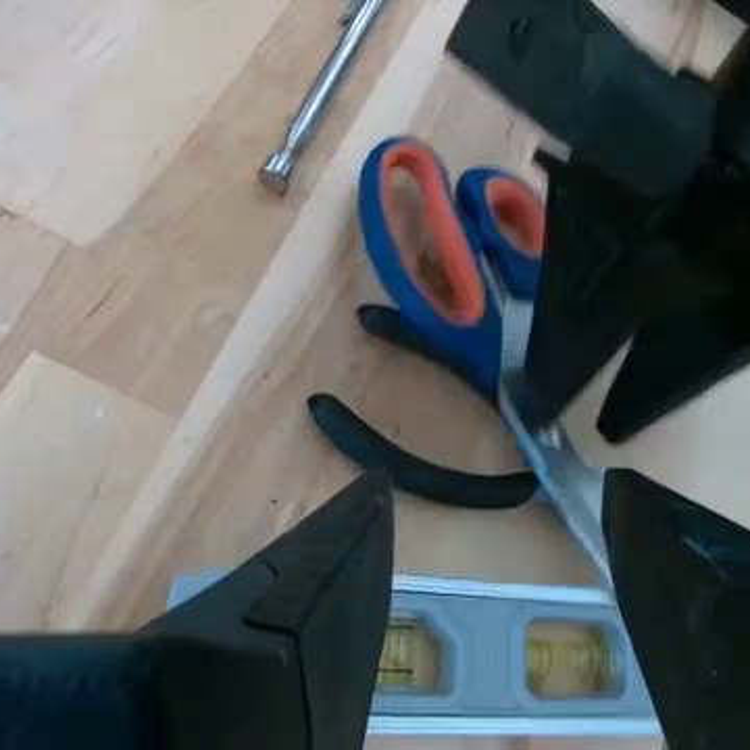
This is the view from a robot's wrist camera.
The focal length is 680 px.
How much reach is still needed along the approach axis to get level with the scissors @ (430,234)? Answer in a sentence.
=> Moving straight along its axis, the tool tip reaches the level of the scissors @ (430,234) after 14.7 centimeters.
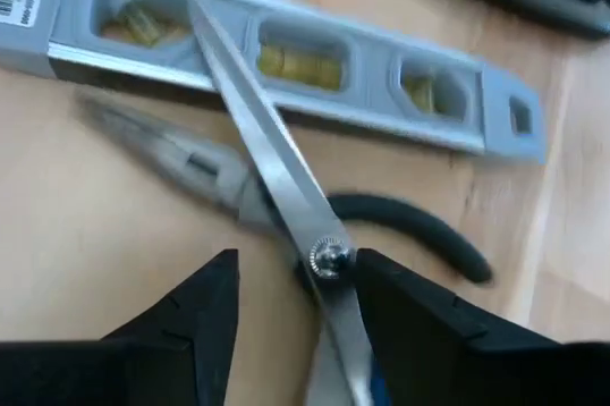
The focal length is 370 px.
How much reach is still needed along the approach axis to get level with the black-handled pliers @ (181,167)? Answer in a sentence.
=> Moving straight along its axis, the tool tip reaches the level of the black-handled pliers @ (181,167) after 1.5 centimeters.
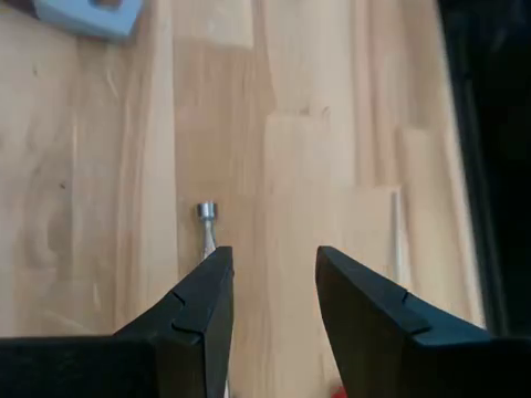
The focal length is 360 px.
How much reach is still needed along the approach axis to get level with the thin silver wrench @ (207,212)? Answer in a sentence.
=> Moving straight along its axis, the tool tip reaches the level of the thin silver wrench @ (207,212) after 5.7 centimeters.
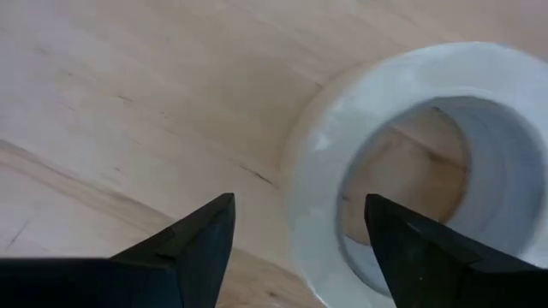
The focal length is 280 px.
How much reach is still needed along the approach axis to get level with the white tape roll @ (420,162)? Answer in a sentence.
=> Moving straight along its axis, the tool tip reaches the level of the white tape roll @ (420,162) after 3.1 centimeters.
